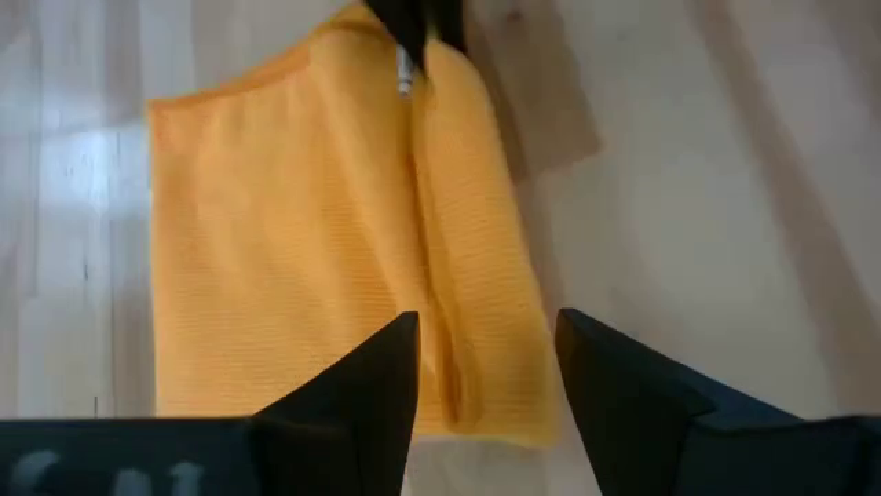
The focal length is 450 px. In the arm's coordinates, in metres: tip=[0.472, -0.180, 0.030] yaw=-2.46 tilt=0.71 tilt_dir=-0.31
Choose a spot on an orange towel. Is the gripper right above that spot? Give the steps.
Orange towel: at (335, 208)
Where the gripper would land: (507, 333)
Offset right in the image: about -0.070 m
Offset up in the image: about 0.049 m
Image right, in the arm's axes = (cos(yaw), sin(yaw)) = (cos(-2.46), sin(-2.46)) = (-0.777, -0.630)
Image up, in the arm's axes = (-sin(yaw), cos(yaw)) = (0.630, -0.777)
Move = offset right * image right + offset up * image up = -0.070 * (-0.777, -0.630) + 0.049 * (0.630, -0.777) = (0.085, 0.006) m
Goal = tip + move = (0.472, -0.180) + (0.085, 0.006) = (0.557, -0.174) m
Distance to move = sqrt(0.085^2 + 0.006^2) = 0.085 m
Lined up (within 0.02 m)? 0.085 >= 0.02, so no
